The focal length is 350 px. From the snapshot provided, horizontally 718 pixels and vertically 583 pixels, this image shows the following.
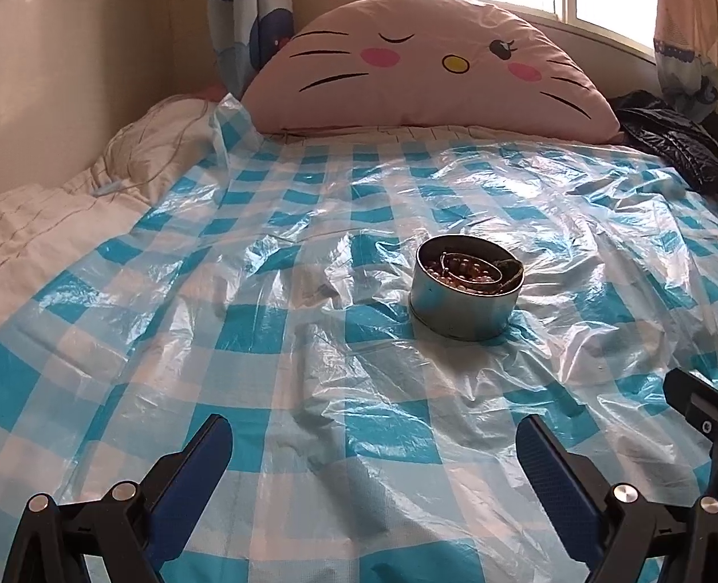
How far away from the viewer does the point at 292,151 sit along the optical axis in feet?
2.578

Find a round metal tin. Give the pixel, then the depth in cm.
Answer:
(465, 296), 26.5 cm

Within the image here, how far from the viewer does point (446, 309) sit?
0.279m

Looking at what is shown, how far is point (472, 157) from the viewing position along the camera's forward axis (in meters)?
0.696

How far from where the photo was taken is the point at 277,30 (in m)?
0.800

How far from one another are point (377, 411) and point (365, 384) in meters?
0.025

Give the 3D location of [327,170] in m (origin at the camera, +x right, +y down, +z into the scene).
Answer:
(-0.064, -0.244, 0.680)

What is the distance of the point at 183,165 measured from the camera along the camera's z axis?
59.1cm

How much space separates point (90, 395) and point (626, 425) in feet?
1.259

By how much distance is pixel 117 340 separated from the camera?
247 mm

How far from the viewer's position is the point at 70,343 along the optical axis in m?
0.209

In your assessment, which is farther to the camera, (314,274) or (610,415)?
(314,274)

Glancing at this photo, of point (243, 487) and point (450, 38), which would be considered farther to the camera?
point (450, 38)

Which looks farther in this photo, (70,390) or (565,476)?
(70,390)

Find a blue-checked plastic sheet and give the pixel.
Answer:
(318, 382)

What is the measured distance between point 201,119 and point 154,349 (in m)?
0.625

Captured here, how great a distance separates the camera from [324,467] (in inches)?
7.06

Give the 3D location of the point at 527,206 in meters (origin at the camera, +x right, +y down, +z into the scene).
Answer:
(0.255, -0.134, 0.488)

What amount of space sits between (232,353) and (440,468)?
18.4 cm
